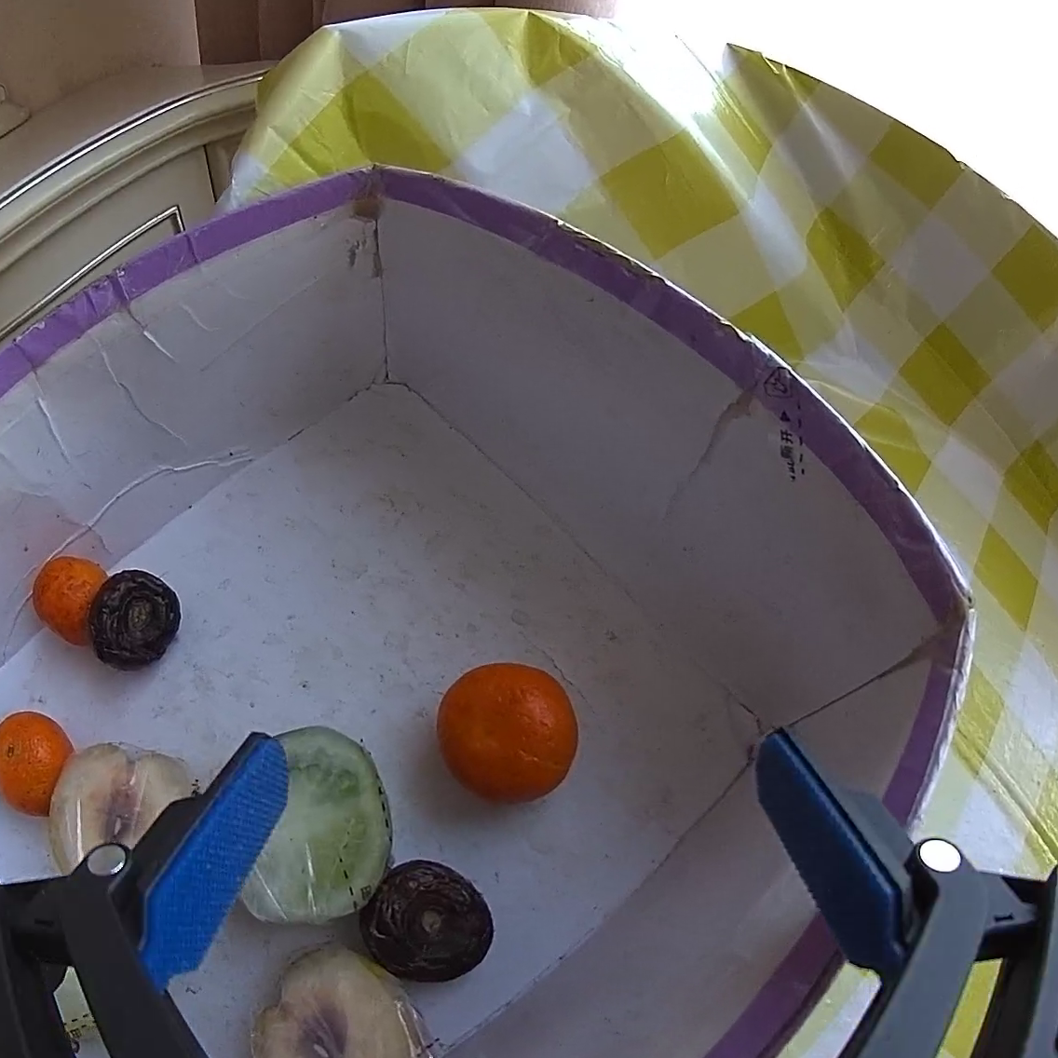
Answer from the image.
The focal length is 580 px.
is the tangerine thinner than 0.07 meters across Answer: Yep
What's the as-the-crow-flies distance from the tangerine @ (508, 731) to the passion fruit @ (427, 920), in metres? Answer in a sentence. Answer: The straight-line distance between the tangerine and the passion fruit is 0.065 meters.
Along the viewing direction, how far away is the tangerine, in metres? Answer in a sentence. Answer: The z-distance from the camera to the tangerine is 0.163 meters.
